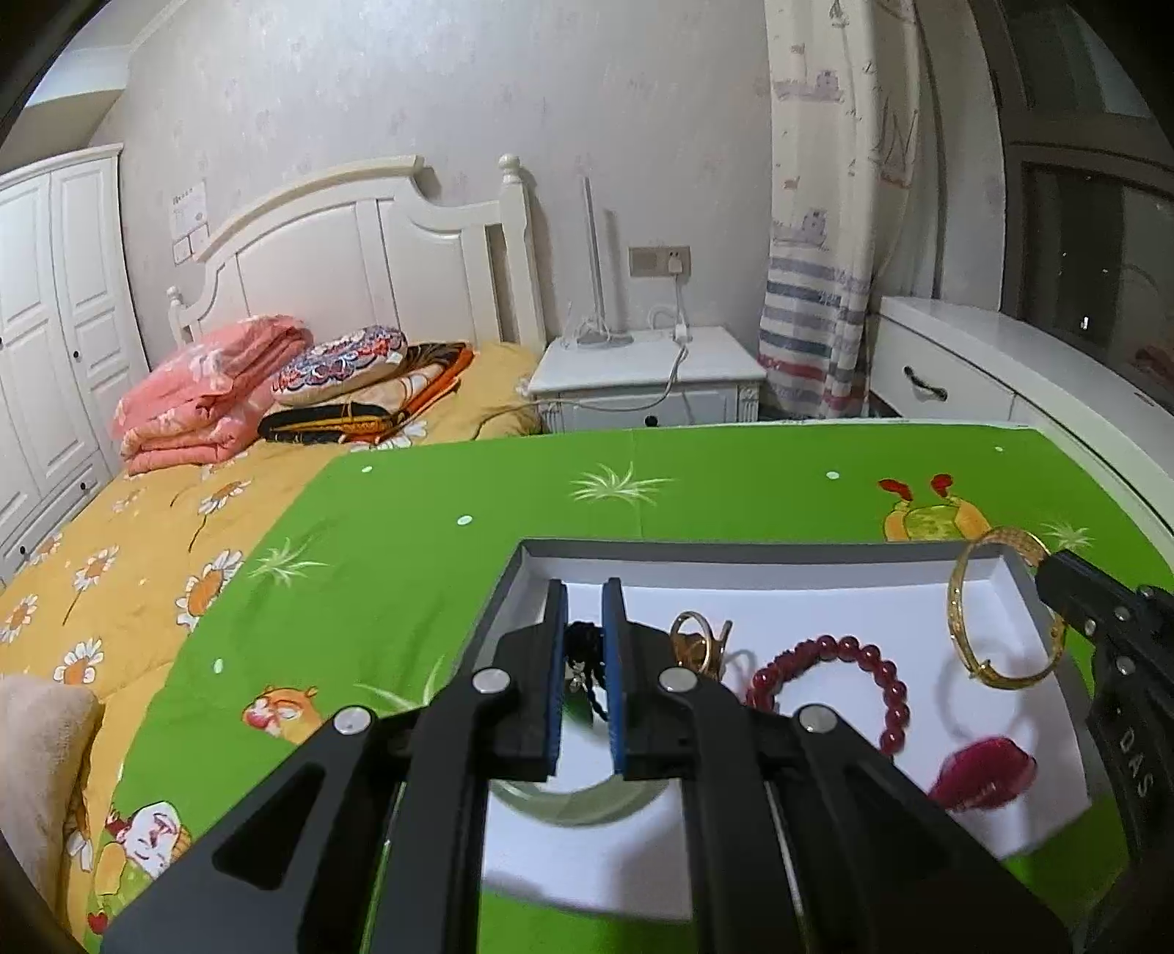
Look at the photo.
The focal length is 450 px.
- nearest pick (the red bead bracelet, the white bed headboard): The red bead bracelet
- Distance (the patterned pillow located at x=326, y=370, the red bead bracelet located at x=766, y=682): 103.8 cm
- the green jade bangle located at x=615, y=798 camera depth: 13.2 cm
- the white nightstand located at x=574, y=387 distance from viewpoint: 96.2 cm
